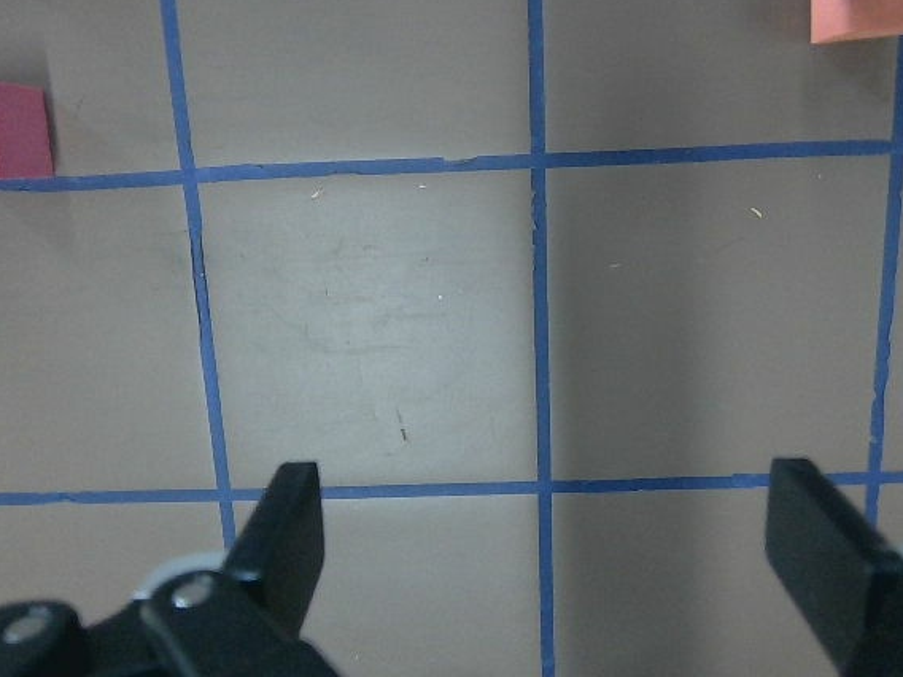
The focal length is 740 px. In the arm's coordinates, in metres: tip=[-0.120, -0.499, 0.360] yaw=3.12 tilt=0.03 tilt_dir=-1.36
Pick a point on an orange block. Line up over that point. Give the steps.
Orange block: at (860, 8)
Going straight down, the gripper lands at: (521, 256)
Gap right in the picture ≈ 0.191 m
Gap up in the picture ≈ 0.146 m
Picture right, in the arm's axes = (cos(yaw), sin(yaw)) = (cos(3.12), sin(3.12)) = (-1.000, 0.022)
Picture up, in the arm's axes = (-sin(yaw), cos(yaw)) = (-0.022, -1.000)
Move = gap right * picture right + gap up * picture up = 0.191 * (-1.000, 0.022) + 0.146 * (-0.022, -1.000) = (-0.194, -0.142) m
New position = tip + move = (-0.120, -0.499) + (-0.194, -0.142) = (-0.314, -0.641) m
Distance to move = sqrt((-0.194)^2 + (-0.142)^2) = 0.240 m
Already lined up (within 0.02 m)? 0.240 >= 0.02, so no
